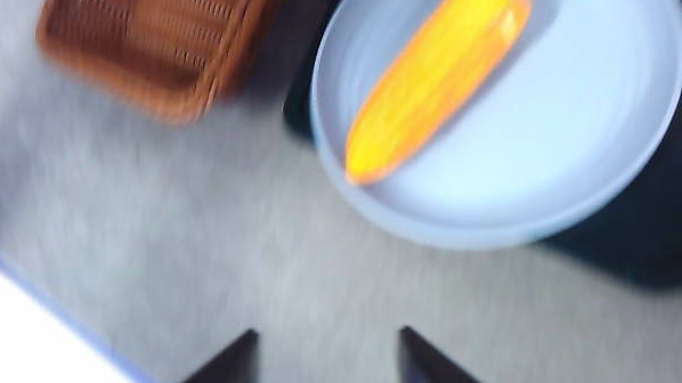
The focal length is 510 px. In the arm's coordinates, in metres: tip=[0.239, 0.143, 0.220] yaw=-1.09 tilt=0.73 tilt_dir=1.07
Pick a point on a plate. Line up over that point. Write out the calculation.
Plate: pixel (591, 120)
Where the gripper would land: (478, 341)
Error right in the picture ≈ 0.068 m
Error up in the picture ≈ 0.118 m
Picture right, in the arm's axes = (cos(yaw), sin(yaw)) = (cos(-1.09), sin(-1.09)) = (0.462, -0.887)
Picture up, in the arm's axes = (-sin(yaw), cos(yaw)) = (0.887, 0.462)
Move = error right × picture right + error up × picture up = 0.068 × (0.462, -0.887) + 0.118 × (0.887, 0.462) = (0.136, -0.006) m
Goal = tip + move = (0.239, 0.143) + (0.136, -0.006) = (0.375, 0.137) m
Distance to move = √(0.136² + (-0.006)²) = 0.136 m
Lined up before moving (within 0.02 m)? 0.136 ≥ 0.02, so no
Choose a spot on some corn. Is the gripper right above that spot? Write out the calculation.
Corn: pixel (437, 68)
Where the gripper would land: (478, 341)
Error right in the picture ≈ -0.002 m
Error up in the picture ≈ 0.142 m
Picture right, in the arm's axes = (cos(yaw), sin(yaw)) = (cos(-1.09), sin(-1.09)) = (0.462, -0.887)
Picture up, in the arm's axes = (-sin(yaw), cos(yaw)) = (0.887, 0.462)
Move = error right × picture right + error up × picture up = -0.002 × (0.462, -0.887) + 0.142 × (0.887, 0.462) = (0.125, 0.067) m
Goal = tip + move = (0.239, 0.143) + (0.125, 0.067) = (0.364, 0.210) m
Distance to move = √(0.125² + 0.067²) = 0.142 m
Lined up (within 0.02 m)? 0.142 ≥ 0.02, so no
